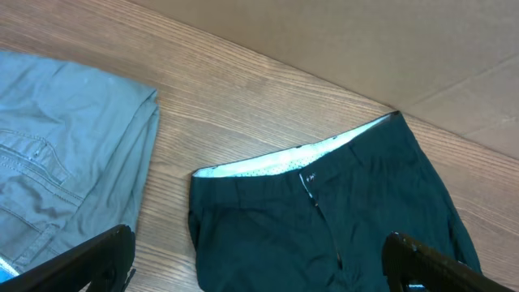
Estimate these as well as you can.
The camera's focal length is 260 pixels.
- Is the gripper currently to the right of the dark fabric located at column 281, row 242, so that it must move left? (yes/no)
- No
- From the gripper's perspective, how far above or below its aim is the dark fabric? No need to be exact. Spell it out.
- Twenty-five centimetres down
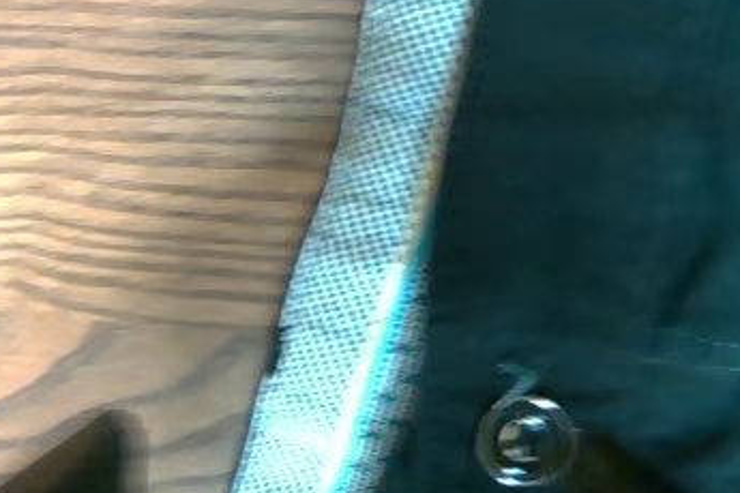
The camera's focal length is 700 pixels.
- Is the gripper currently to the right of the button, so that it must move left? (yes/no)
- No
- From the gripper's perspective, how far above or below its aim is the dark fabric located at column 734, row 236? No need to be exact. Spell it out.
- One centimetre up
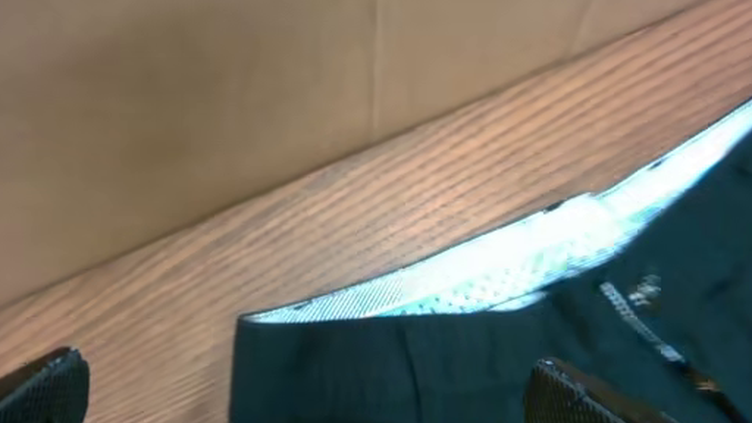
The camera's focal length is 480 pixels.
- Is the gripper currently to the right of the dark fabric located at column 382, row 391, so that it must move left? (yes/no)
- No
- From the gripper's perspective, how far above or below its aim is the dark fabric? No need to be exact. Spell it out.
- Twelve centimetres down
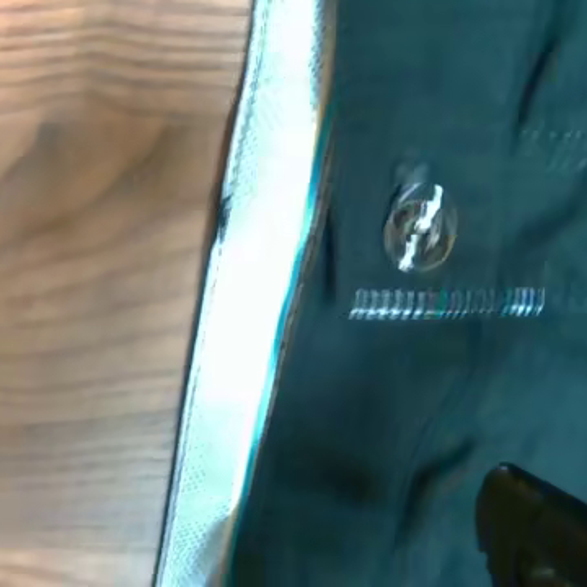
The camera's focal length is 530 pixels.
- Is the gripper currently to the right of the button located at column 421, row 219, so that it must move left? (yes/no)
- No
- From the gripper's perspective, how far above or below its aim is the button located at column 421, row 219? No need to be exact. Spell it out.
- Three centimetres up
